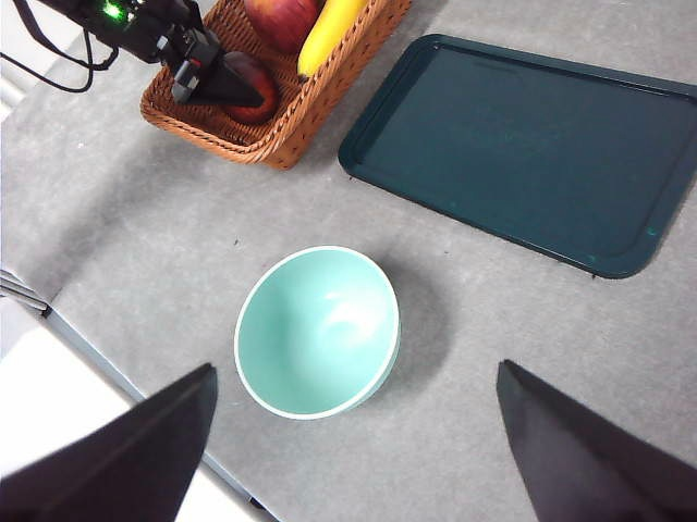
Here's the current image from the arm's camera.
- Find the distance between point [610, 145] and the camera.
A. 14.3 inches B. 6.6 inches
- A
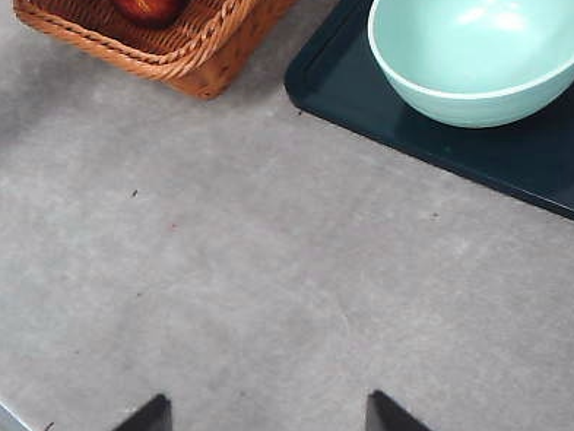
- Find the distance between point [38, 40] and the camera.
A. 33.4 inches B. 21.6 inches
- B
